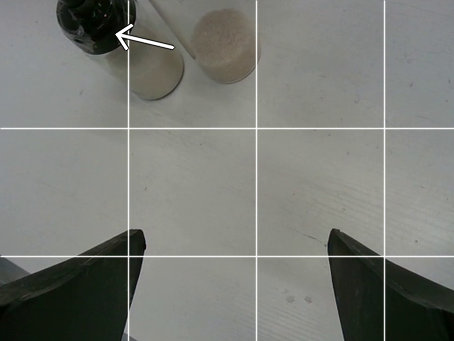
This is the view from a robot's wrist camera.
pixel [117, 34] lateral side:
left
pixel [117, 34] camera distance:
270 millimeters
